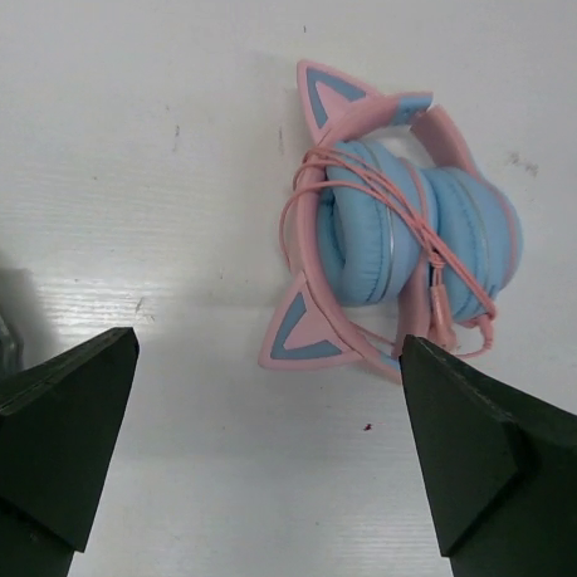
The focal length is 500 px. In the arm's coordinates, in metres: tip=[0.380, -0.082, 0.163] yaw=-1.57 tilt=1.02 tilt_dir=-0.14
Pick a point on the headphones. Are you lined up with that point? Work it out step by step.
Headphones: at (387, 228)
Spot straight below the gripper: (218, 345)
Error right in the picture ≈ 0.074 m
Error up in the picture ≈ 0.058 m
Picture right, in the arm's axes = (cos(yaw), sin(yaw)) = (cos(-1.57), sin(-1.57)) = (0.001, -1.000)
Picture up, in the arm's axes = (-sin(yaw), cos(yaw)) = (1.000, 0.001)
Move = error right × picture right + error up × picture up = 0.074 × (0.001, -1.000) + 0.058 × (1.000, 0.001) = (0.058, -0.074) m
Target = tip + move = (0.380, -0.082) + (0.058, -0.074) = (0.438, -0.156) m
Length of the move = √(0.058² + (-0.074)²) = 0.094 m
Lined up (within 0.02 m)? 0.094 ≥ 0.02, so no
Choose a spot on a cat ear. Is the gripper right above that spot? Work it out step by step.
Cat ear: at (328, 89)
Spot straight below the gripper: (218, 345)
Error right in the picture ≈ 0.054 m
Error up in the picture ≈ 0.145 m
Picture right, in the arm's axes = (cos(yaw), sin(yaw)) = (cos(-1.57), sin(-1.57)) = (0.001, -1.000)
Picture up, in the arm's axes = (-sin(yaw), cos(yaw)) = (1.000, 0.001)
Move = error right × picture right + error up × picture up = 0.054 × (0.001, -1.000) + 0.145 × (1.000, 0.001) = (0.145, -0.054) m
Target = tip + move = (0.380, -0.082) + (0.145, -0.054) = (0.525, -0.136) m
Length of the move = √(0.145² + (-0.054)²) = 0.155 m
Lined up (within 0.02 m)? 0.155 ≥ 0.02, so no
